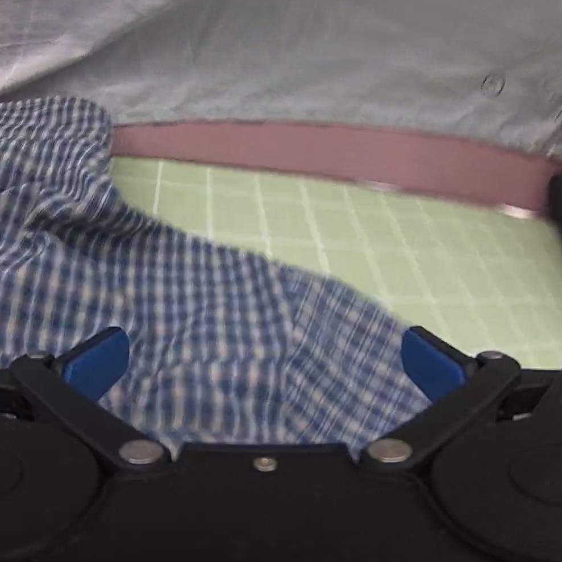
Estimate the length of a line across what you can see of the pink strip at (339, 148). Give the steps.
True span ≈ 4.7 cm
Opposite edges: (336, 178), (343, 124)
Span in the image = sqrt((343 - 336)^2 + (178 - 124)^2) = 54 px
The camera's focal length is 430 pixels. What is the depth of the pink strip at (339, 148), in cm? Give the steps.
Depth = focal length * true span / span in the image = 430 * 4.7 / 54 = 37.4 cm
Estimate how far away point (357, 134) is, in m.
0.36
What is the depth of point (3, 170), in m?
0.21
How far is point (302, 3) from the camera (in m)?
0.29
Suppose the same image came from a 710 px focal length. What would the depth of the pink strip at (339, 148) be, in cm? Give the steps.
Depth = focal length * true span / span in the image = 710 * 4.7 / 54 = 61.8 cm
